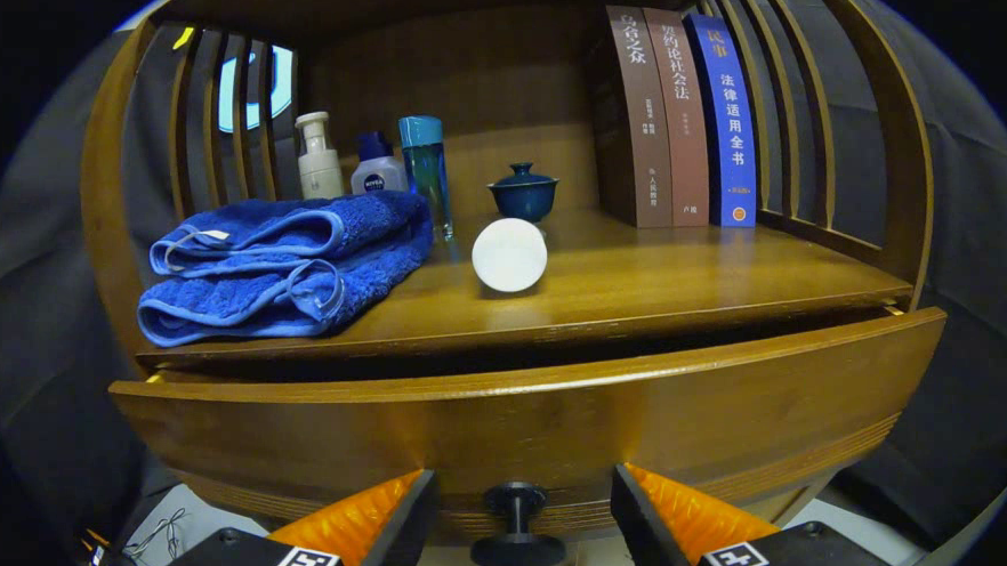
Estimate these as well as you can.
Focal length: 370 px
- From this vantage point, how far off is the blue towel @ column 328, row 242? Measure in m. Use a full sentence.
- In camera coordinates, the blue towel @ column 328, row 242 has a depth of 0.162 m.
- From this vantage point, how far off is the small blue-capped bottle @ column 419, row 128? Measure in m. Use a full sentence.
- In camera coordinates, the small blue-capped bottle @ column 419, row 128 has a depth of 0.280 m.
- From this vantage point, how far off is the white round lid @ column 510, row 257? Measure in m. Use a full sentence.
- In camera coordinates, the white round lid @ column 510, row 257 has a depth of 0.169 m.
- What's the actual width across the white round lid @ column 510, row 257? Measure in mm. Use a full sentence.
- For the white round lid @ column 510, row 257, the width is 35 mm.
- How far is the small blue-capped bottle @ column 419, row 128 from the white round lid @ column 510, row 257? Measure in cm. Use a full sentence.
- The direct distance between the small blue-capped bottle @ column 419, row 128 and the white round lid @ column 510, row 257 works out to 21.9 cm.
